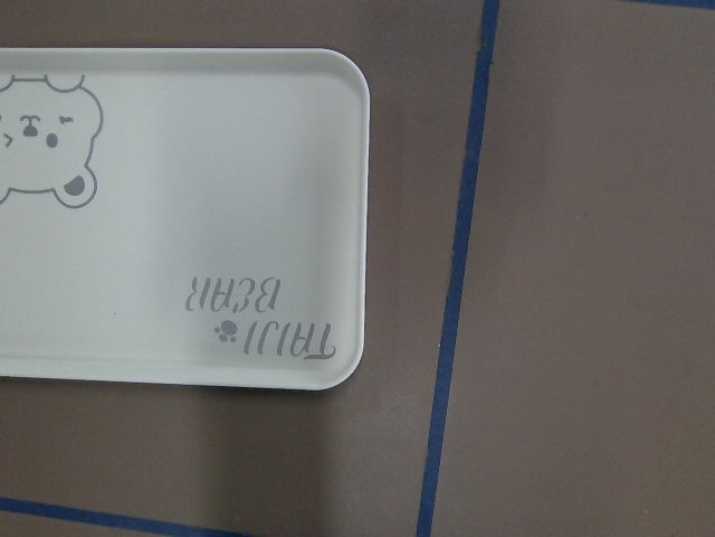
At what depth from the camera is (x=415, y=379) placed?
14.03 inches

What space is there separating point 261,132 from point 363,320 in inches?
5.69

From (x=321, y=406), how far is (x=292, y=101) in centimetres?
21.0

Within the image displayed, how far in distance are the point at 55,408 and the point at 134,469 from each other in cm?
7.2

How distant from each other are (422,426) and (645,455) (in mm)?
153

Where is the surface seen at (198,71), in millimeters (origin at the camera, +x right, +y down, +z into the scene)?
(-108, -132, 347)

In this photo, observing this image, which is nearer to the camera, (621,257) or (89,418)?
(621,257)

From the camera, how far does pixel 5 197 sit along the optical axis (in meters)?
0.361

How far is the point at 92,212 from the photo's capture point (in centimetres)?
35.9

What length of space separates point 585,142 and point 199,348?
297mm

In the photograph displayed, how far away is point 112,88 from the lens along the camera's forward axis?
0.351 meters

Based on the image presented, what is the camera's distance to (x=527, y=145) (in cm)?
34.2

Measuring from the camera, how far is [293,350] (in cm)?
35.9

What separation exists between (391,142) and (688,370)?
25.2 centimetres

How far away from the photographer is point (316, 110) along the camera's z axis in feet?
1.133

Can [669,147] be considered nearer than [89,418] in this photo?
Yes

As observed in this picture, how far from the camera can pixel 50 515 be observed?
14.85 inches

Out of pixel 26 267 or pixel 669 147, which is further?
pixel 26 267

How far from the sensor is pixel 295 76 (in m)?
0.344

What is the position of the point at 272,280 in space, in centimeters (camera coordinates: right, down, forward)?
(-6.0, 0.9, 35.6)

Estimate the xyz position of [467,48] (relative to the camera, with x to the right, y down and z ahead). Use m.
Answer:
(0.071, -0.143, 0.339)
